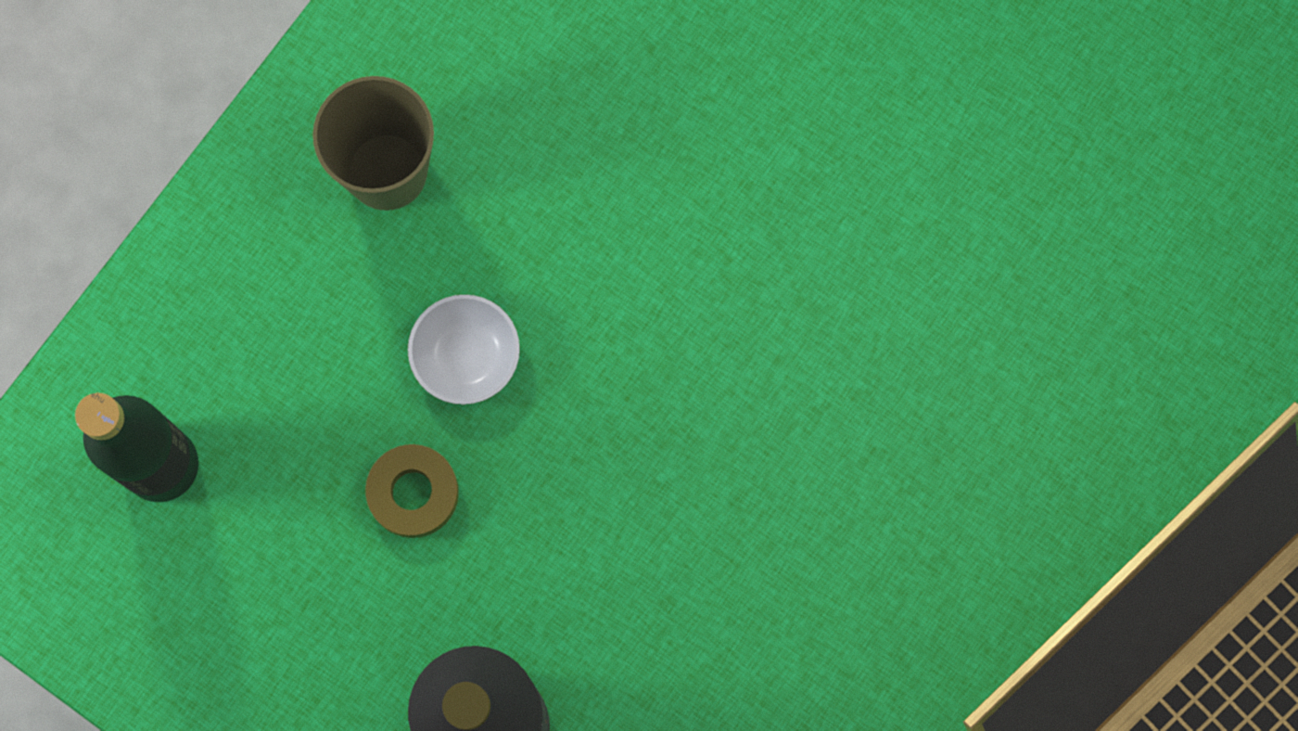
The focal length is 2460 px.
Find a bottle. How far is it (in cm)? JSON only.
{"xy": [137, 446], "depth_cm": 174.7}
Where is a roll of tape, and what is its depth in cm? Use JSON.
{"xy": [402, 466], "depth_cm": 189.5}
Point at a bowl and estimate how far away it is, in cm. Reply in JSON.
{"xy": [464, 349], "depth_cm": 192.8}
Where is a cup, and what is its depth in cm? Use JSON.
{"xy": [375, 140], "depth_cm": 195.9}
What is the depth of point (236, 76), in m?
2.86
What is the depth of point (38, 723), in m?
2.72
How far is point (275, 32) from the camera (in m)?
2.87
